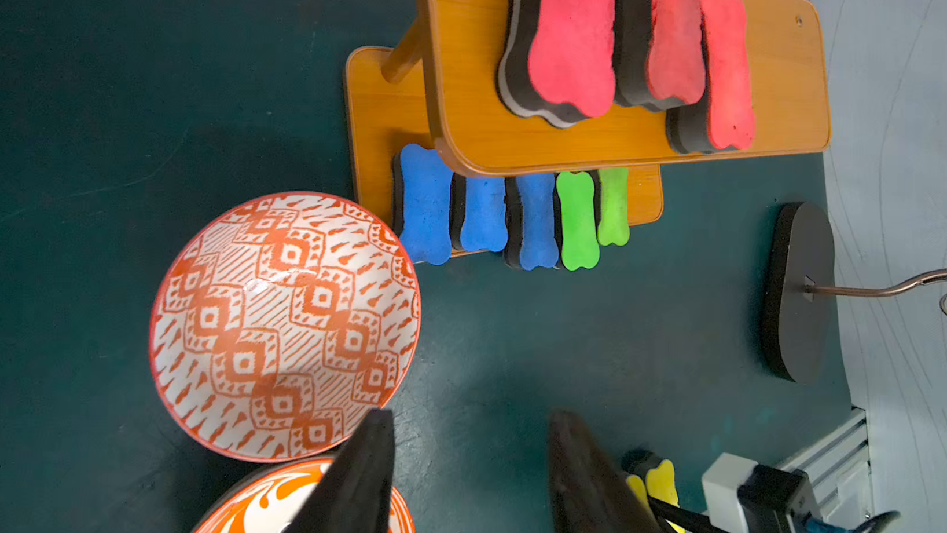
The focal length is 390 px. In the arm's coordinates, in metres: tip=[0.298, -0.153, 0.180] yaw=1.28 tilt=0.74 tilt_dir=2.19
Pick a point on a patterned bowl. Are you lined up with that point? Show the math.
Patterned bowl: pixel (287, 312)
Going straight down, the gripper lands at: (347, 328)
Offset right in the picture ≈ -0.031 m
Offset up in the picture ≈ 0.010 m
Picture right, in the arm's axes = (cos(yaw), sin(yaw)) = (cos(1.28), sin(1.28)) = (0.287, 0.958)
Picture up, in the arm's axes = (-sin(yaw), cos(yaw)) = (-0.958, 0.287)
Move = offset right × picture right + offset up × picture up = -0.031 × (0.287, 0.958) + 0.010 × (-0.958, 0.287) = (-0.018, -0.027) m
Goal = tip + move = (0.298, -0.153) + (-0.018, -0.027) = (0.280, -0.180) m
Distance to move = √((-0.018)² + (-0.027)²) = 0.032 m
Lined up (within 0.02 m)? 0.032 ≥ 0.02, so no
